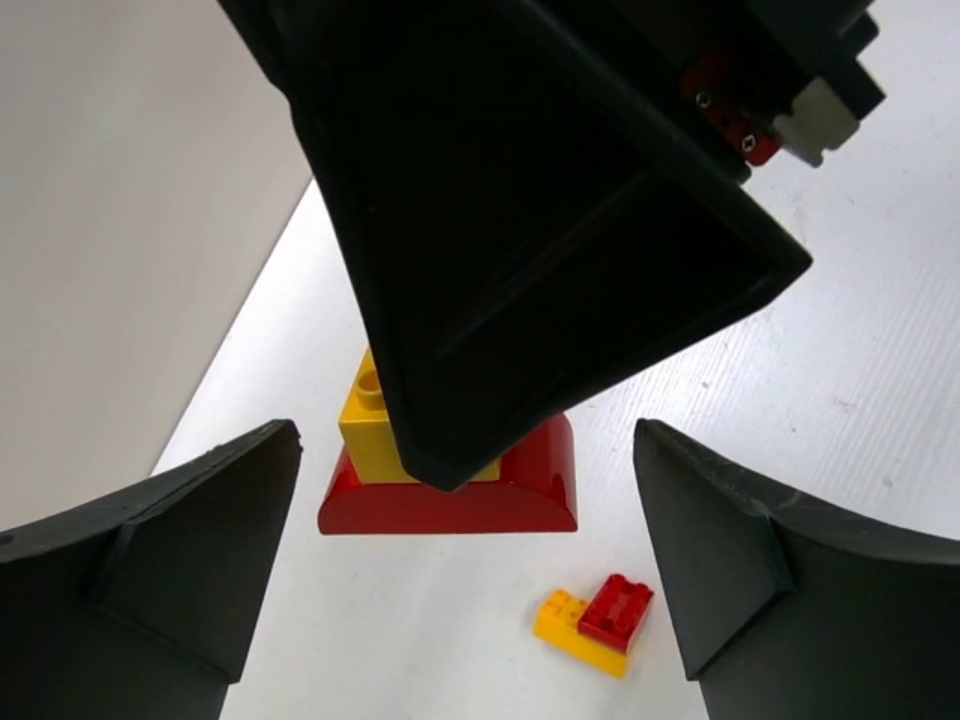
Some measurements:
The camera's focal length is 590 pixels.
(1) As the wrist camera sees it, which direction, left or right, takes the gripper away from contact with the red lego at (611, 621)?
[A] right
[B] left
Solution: B
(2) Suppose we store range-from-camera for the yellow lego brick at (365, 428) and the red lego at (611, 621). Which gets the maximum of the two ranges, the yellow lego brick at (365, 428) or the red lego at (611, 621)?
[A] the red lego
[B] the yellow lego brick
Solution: A
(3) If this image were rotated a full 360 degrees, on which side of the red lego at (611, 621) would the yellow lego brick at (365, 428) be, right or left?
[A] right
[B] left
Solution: B
